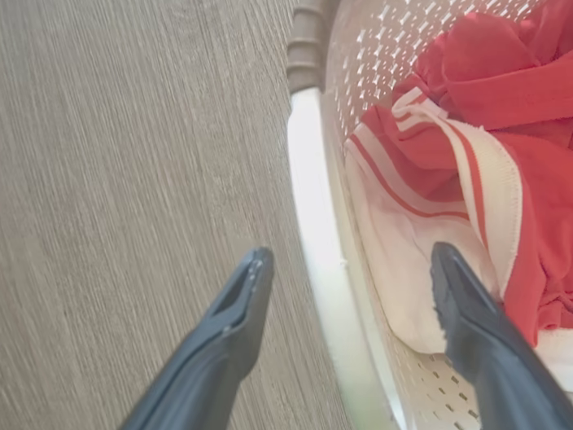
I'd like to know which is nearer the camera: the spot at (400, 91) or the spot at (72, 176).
spot at (400, 91)
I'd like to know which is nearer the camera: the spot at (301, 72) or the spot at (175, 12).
spot at (301, 72)
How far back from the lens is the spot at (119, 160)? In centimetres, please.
28.6
